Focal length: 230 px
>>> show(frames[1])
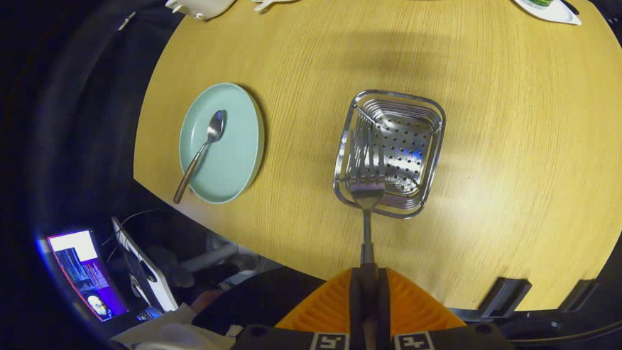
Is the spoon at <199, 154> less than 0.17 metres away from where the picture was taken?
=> no
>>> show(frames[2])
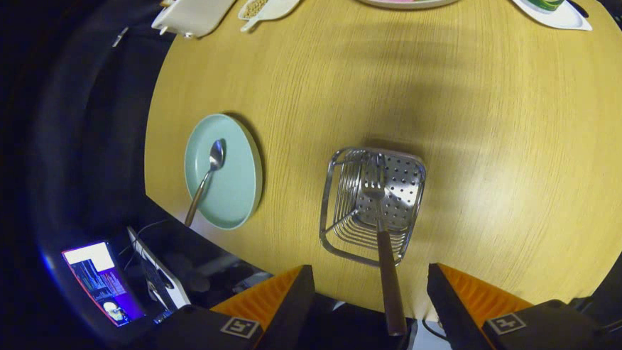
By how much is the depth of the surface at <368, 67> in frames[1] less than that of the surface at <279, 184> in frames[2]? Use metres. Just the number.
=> 0.080
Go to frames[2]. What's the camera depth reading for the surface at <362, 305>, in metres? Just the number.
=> 0.325
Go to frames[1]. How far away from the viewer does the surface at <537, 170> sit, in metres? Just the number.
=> 0.190
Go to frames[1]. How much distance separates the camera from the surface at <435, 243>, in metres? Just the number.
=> 0.257
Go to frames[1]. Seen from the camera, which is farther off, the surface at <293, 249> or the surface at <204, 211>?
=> surface at <204, 211>
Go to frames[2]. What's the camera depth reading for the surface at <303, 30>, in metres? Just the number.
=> 0.305
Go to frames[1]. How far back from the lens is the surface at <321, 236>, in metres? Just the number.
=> 0.326
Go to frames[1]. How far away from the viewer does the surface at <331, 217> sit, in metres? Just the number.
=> 0.316
